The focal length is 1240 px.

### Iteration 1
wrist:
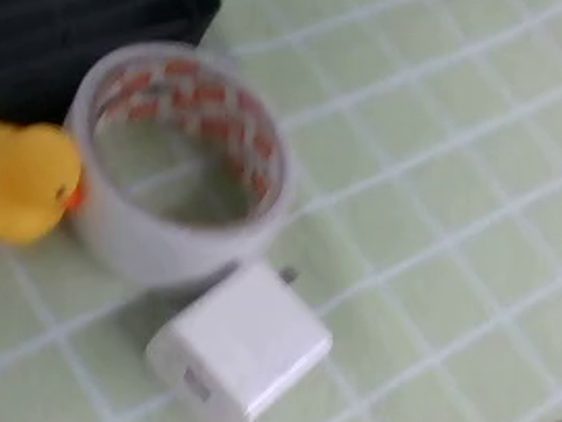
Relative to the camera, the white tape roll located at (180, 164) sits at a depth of 523 millimeters.

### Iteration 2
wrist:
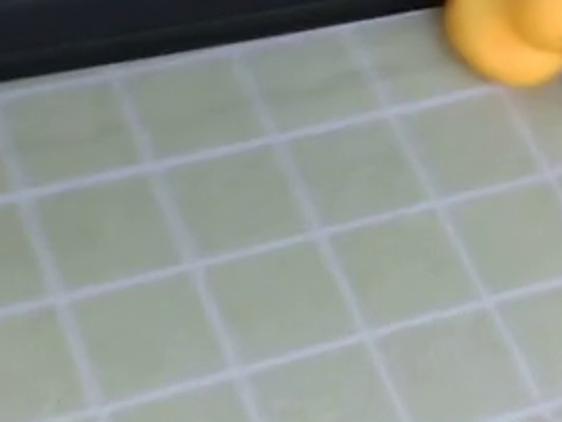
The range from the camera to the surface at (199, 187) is 438 millimeters.
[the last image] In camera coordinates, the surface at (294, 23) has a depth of 477 millimeters.
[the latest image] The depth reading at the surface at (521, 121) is 490 millimeters.
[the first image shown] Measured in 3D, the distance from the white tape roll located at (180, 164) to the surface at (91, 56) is 60 millimeters.
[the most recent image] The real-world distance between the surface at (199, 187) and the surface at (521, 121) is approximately 133 millimeters.
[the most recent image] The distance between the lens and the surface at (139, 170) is 435 millimeters.
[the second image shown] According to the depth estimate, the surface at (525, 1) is 476 millimeters from the camera.
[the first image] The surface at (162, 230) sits 457 millimeters from the camera.
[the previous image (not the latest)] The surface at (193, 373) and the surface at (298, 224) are 109 millimeters apart.
